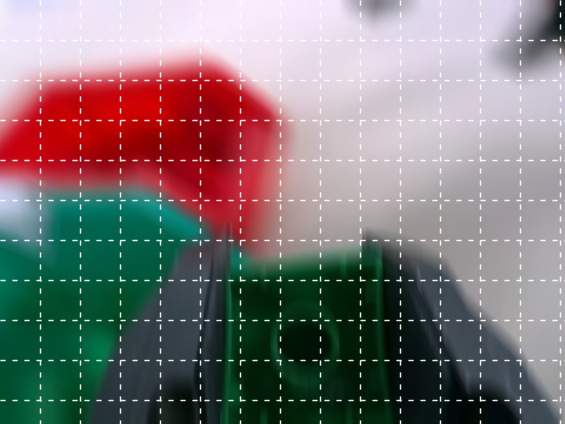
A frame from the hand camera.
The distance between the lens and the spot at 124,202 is 0.209 m.
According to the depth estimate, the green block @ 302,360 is 0.082 m from the camera.
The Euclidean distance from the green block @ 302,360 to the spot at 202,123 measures 0.258 m.
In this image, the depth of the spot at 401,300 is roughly 0.074 m.
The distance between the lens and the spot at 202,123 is 0.316 m.
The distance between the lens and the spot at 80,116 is 0.324 m.
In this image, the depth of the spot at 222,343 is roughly 0.078 m.
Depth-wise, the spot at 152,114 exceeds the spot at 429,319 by 0.257 m.
